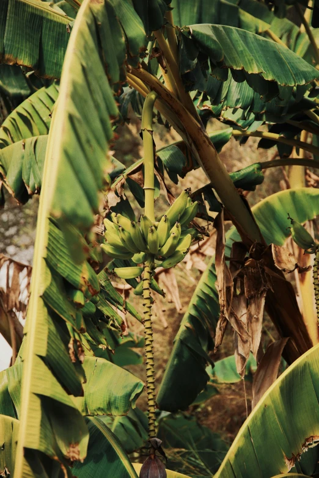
Prompt: What depth does the camera see the unripe banana near (178, 207) at? I need it in meters. Answer in a sentence.
Response: The camera is 2.87 m from the unripe banana near (178, 207).

Prompt: Which of the two, the green banana leaf near (242, 61) or the green stalk near (149, 264), is further from the camera? Answer in a sentence.
Response: The more distant is the green banana leaf.

Prompt: Who's closer to the camera, the curved leaf stem near (205, 155) or the green banana bunch near (152, 238)? Tell me briefly.
Response: The green banana bunch, I think.

Prompt: Camera-to-spot at (57, 320) range? I need it in meters. Tell me briefly.
Response: Maybe 2.12 m.

Prompt: The spot at (47, 71) closer than the spot at (103, 137)? True or false?
Response: false

Prompt: What depth would a depth sensor at the camera report for the spot at (292, 336)? I need it in meters. Tell me briefly.
Response: Approximately 3.73 m.

